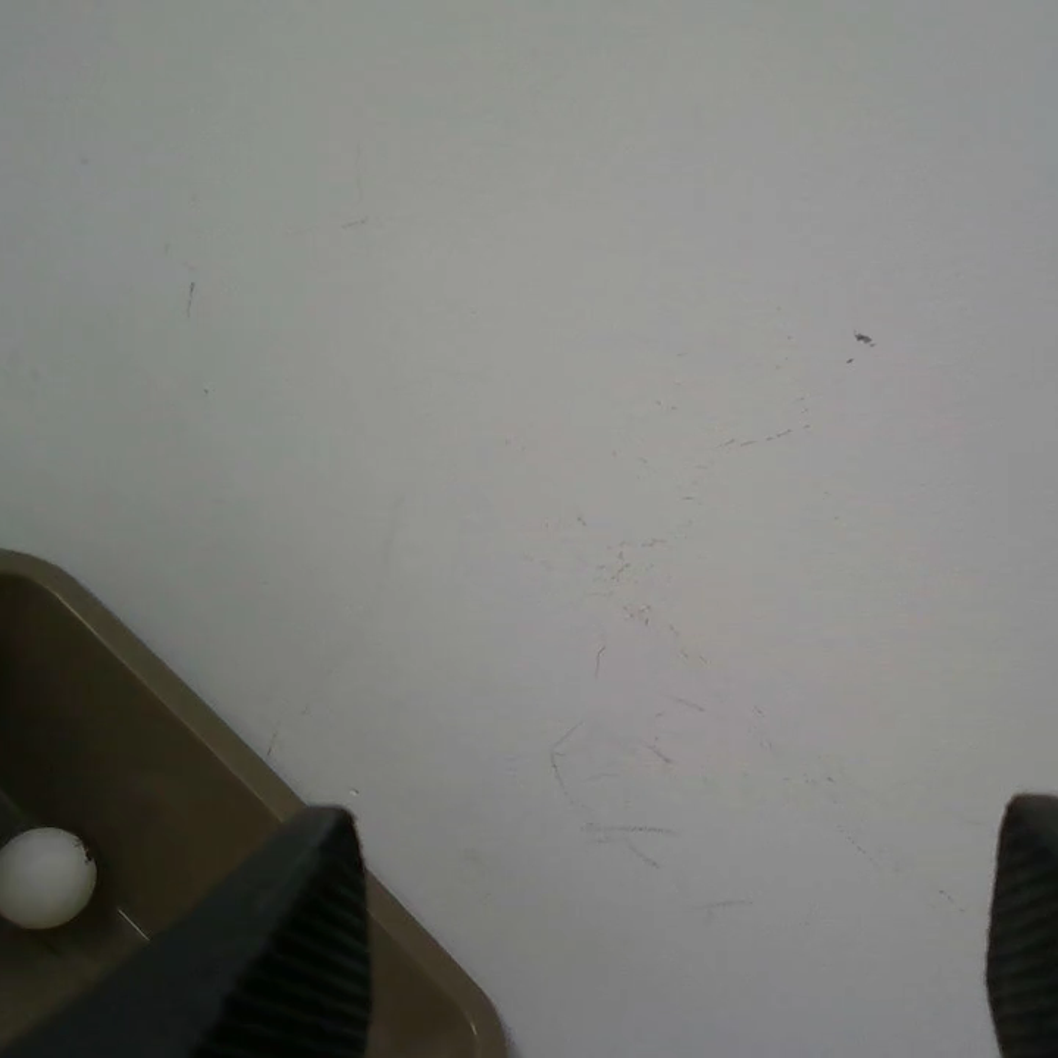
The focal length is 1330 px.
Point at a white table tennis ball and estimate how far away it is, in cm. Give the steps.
Position in the image: (46, 864)
Endpoints: (42, 828), (42, 927)
Size in the image = 927 - 828 = 99 px
Physical size ~ 3.9 cm
Depth = focal length * physical size / size in the image = 1330 * 3.9 / 99 = 52.4 cm
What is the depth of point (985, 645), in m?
0.428
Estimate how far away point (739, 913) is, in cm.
49.5
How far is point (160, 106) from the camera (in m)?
0.493
